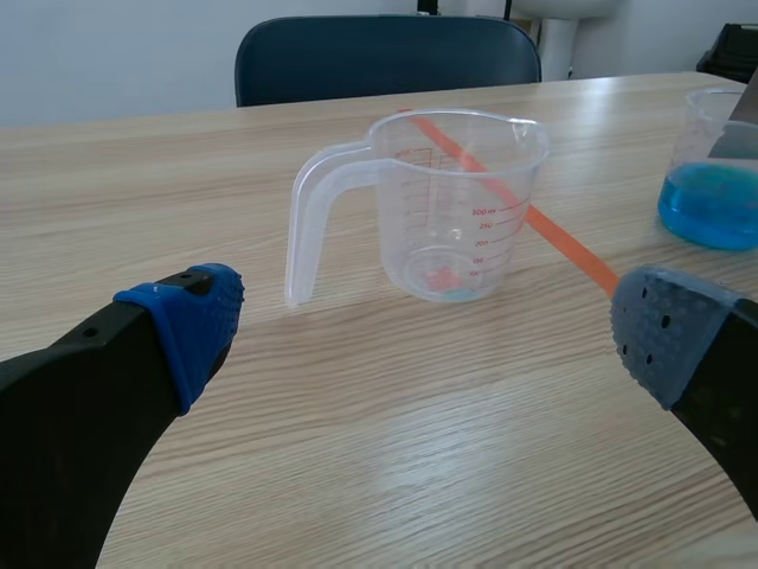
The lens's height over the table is seven inches.
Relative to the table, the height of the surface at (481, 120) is three inches.
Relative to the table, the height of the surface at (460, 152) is three inches.
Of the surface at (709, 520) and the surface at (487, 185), the surface at (709, 520) is lower.
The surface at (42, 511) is four inches above the table.
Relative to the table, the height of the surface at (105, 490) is four inches.
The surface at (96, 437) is four inches above the table.
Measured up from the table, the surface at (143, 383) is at four inches.
